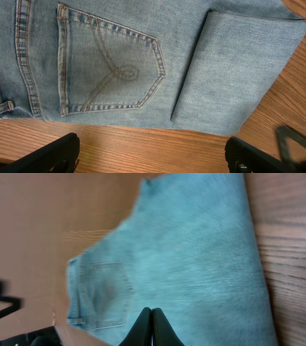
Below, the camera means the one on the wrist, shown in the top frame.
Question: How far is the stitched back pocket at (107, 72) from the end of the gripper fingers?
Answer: roughly 5.8 inches

